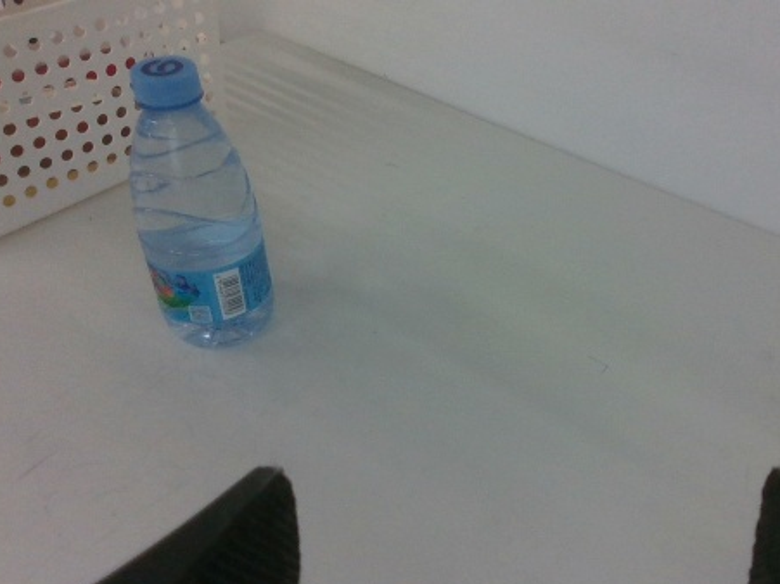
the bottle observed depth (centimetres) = 40.6
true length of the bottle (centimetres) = 16.6
